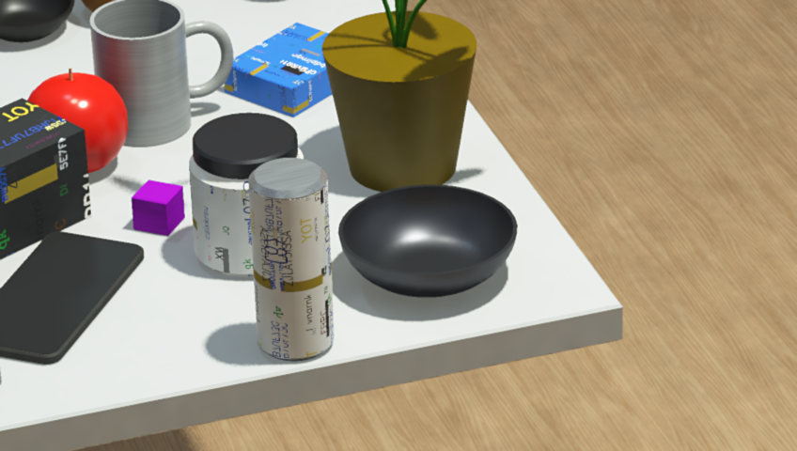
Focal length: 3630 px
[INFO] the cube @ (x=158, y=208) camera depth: 8.6 ft
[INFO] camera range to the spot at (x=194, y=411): 8.1 ft
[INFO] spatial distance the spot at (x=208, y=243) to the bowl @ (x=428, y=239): 0.5 ft
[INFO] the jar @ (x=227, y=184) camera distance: 8.3 ft
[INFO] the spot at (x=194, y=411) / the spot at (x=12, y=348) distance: 0.4 ft
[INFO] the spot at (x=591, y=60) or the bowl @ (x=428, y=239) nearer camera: the bowl @ (x=428, y=239)
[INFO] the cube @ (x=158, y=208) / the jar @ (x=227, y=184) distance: 0.3 ft
